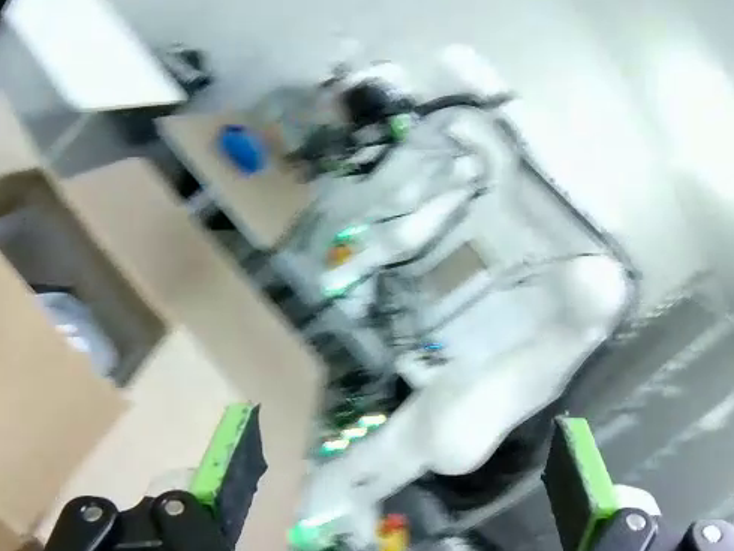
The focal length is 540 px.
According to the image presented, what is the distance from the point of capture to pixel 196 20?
2.932m

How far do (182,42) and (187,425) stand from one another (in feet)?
10.097

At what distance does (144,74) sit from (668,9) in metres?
2.495

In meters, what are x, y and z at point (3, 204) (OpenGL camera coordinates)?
(-0.408, 0.082, -0.513)

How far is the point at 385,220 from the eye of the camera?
8.372ft

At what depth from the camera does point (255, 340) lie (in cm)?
96.3

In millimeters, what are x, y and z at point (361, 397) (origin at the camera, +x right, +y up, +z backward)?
(-23, -511, -2241)

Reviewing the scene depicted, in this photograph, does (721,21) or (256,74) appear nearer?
(721,21)

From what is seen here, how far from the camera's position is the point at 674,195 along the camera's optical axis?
126.35 inches

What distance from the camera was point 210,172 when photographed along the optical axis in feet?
5.488

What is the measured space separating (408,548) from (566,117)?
276.8 cm

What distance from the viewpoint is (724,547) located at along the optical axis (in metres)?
0.077

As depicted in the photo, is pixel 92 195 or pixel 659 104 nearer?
pixel 92 195

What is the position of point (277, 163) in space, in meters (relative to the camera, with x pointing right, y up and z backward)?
(-0.396, 0.496, -2.362)

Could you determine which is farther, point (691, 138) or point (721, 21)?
point (691, 138)

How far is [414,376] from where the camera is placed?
1.932 m

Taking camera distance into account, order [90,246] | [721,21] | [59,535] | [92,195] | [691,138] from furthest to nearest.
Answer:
1. [691,138]
2. [721,21]
3. [92,195]
4. [90,246]
5. [59,535]

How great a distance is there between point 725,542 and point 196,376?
0.562 m

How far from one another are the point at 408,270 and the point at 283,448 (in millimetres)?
2111

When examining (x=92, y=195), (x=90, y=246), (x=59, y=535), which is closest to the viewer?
(x=59, y=535)

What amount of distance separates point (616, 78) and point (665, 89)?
0.371 meters

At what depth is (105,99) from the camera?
1032 mm

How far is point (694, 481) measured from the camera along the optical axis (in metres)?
2.272
